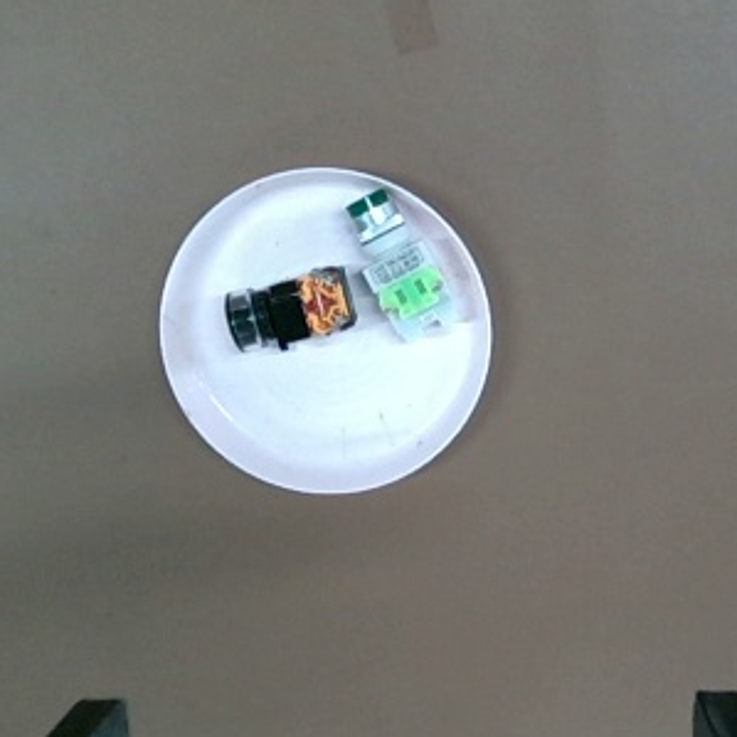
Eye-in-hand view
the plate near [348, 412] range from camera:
55 cm
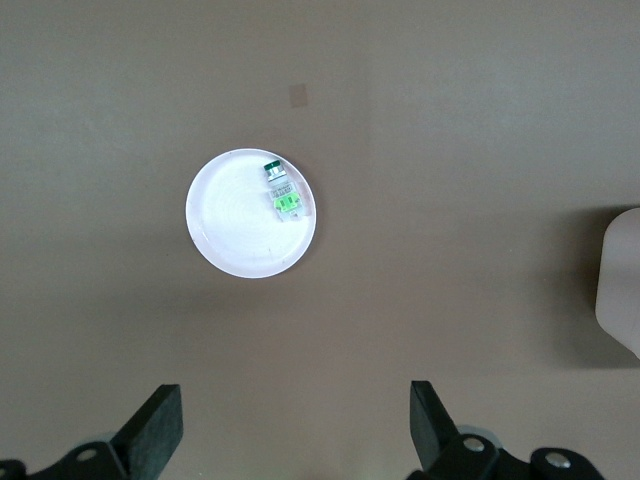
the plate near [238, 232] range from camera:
57 cm
